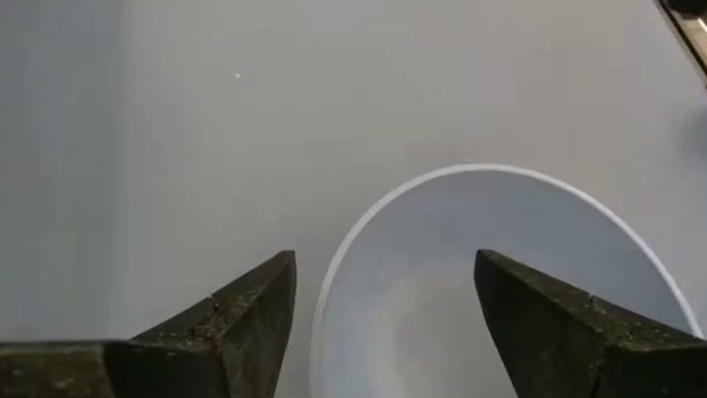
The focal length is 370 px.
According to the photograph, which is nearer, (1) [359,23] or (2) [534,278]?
(2) [534,278]

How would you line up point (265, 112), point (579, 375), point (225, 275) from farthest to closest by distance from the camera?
point (265, 112) → point (225, 275) → point (579, 375)

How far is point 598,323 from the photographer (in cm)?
6.3

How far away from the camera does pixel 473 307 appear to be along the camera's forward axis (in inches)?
8.00

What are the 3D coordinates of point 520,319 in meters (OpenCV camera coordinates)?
(0.038, 0.027, 0.082)

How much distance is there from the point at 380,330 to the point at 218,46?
22.0cm

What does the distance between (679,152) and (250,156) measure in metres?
0.302

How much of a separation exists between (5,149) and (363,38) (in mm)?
240

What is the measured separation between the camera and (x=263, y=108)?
24.5 centimetres

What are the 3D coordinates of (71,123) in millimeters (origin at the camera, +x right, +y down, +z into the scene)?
(-175, -47, 227)

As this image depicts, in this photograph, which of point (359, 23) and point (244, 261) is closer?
point (244, 261)

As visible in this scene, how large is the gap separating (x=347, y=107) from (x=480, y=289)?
0.177 meters

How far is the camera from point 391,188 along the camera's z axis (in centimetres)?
23.1

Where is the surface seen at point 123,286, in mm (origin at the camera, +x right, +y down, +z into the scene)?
(-121, 46, 192)

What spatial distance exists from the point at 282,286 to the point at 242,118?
7.04 inches

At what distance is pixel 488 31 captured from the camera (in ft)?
0.963

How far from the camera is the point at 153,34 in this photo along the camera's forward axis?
26.1 cm

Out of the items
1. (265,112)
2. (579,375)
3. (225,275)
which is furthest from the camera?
(265,112)

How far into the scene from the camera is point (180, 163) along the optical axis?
0.224 meters

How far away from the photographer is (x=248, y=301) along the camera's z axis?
0.071 meters

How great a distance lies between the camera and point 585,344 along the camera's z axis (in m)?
0.063

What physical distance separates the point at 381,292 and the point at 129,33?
0.816 ft

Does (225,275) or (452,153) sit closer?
(225,275)
